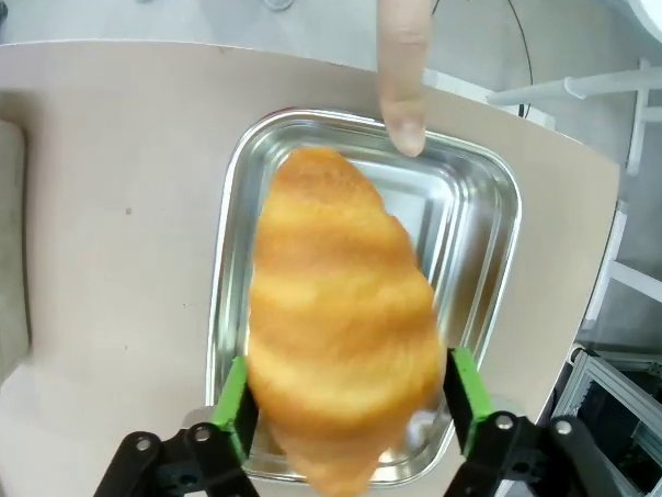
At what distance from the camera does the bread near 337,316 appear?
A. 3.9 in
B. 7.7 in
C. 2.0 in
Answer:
A
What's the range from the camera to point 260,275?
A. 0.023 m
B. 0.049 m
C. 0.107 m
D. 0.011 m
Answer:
C
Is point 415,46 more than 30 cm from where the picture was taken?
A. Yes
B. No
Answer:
B
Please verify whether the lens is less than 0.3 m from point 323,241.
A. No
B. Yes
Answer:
B
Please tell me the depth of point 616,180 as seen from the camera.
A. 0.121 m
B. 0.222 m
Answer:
B
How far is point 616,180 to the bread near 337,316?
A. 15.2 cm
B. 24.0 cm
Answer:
B
